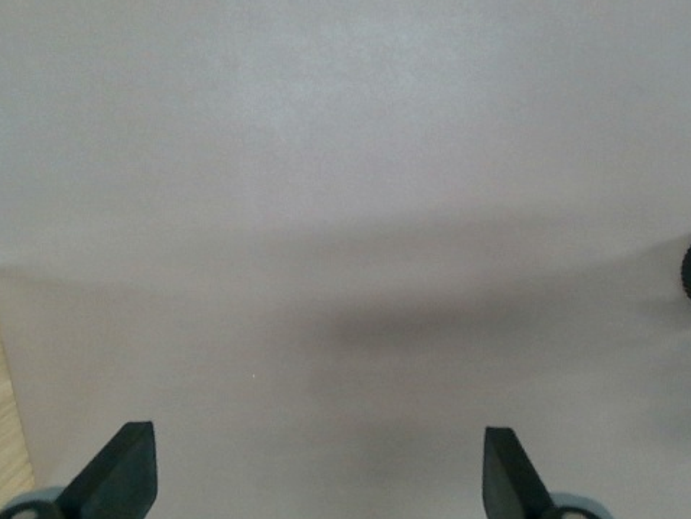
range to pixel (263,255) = 21.9 inches.
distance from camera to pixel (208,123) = 20.9 inches.
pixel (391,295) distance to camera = 22.0 inches.
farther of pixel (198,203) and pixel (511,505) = Pixel (198,203).
